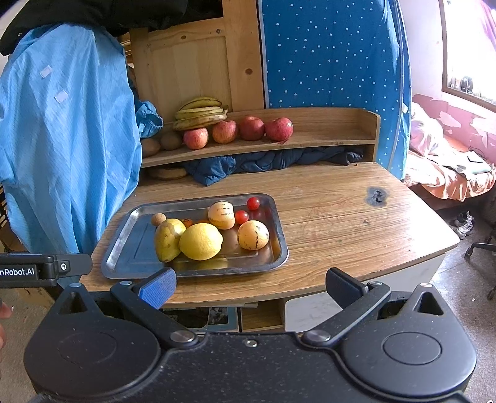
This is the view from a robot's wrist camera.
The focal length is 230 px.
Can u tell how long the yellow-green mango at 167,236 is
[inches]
2.7 inches
